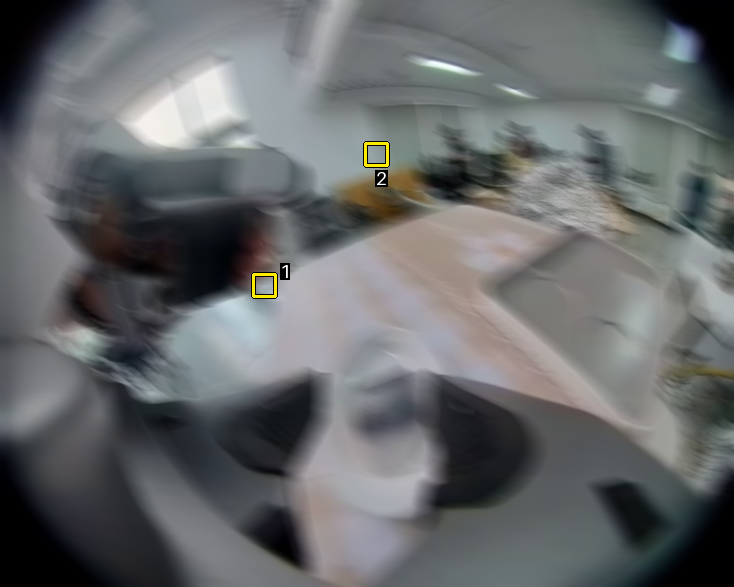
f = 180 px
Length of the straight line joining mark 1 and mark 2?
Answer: It comes to 331.9 centimeters.
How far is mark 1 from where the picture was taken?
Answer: I'd estimate 206.2 centimeters.
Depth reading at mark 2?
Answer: About 310.3 centimeters from the camera.
